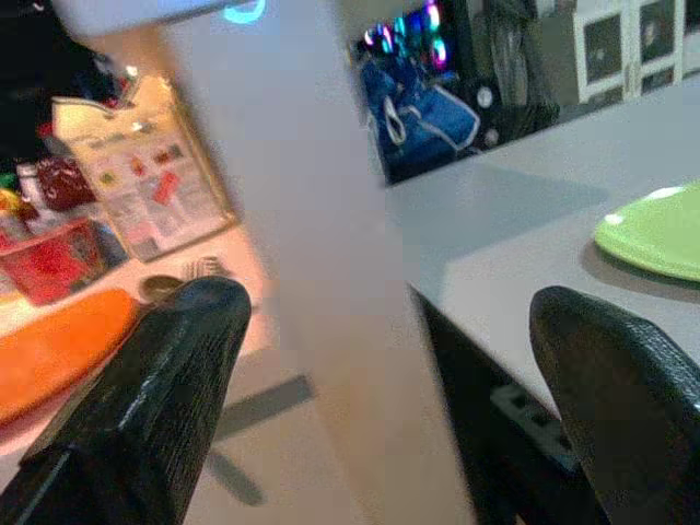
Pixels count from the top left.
<question>With pixel (360, 197) as zero, what's the depth of pixel (34, 224)?</question>
<answer>13.5 in</answer>
<question>Which has the larger depth value, the white pillar seen at (290, 219) or pixel (423, 475)?</question>
<answer>pixel (423, 475)</answer>
<question>Need the closer of pixel (133, 151) and pixel (603, 443) to the camera.</question>
<answer>pixel (603, 443)</answer>
<question>Less than 6.1 in between the lens and pixel (304, 249)? Yes or no?</question>
<answer>no</answer>
<question>the depth at pixel (304, 354)?</question>
<answer>12.2 in</answer>
